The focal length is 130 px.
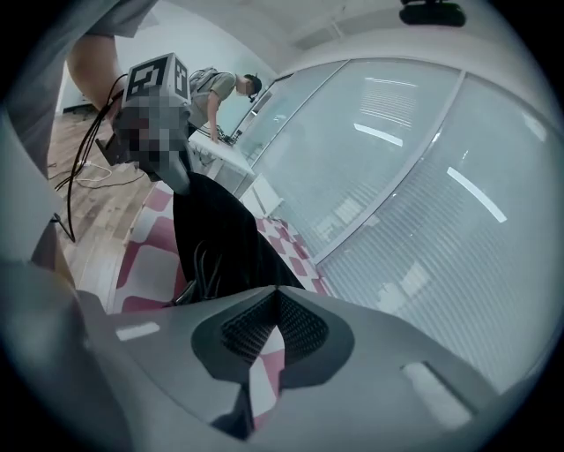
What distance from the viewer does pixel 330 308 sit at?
0.068m

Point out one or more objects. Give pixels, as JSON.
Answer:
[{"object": "person", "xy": [219, 94]}, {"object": "cloth", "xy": [216, 239]}, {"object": "cord", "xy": [198, 270]}]

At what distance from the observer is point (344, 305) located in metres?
0.070

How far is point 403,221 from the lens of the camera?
1.282 ft

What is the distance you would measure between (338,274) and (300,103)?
1.450m

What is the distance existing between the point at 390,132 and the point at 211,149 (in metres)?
1.138

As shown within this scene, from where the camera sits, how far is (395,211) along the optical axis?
1.372 ft

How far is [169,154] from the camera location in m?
0.123

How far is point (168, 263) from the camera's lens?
18.1cm

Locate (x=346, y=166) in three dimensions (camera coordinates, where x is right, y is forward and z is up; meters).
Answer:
(0.332, 0.600, 0.283)

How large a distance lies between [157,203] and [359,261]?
66.3 cm

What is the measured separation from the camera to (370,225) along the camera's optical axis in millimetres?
473

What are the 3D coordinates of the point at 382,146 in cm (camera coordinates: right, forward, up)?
(47.9, 48.4, 35.5)

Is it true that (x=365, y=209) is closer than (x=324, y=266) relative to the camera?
Yes

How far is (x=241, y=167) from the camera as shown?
3.419ft

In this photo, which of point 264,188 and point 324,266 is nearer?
point 324,266

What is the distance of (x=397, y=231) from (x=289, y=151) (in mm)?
864

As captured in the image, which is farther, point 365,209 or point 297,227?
point 297,227
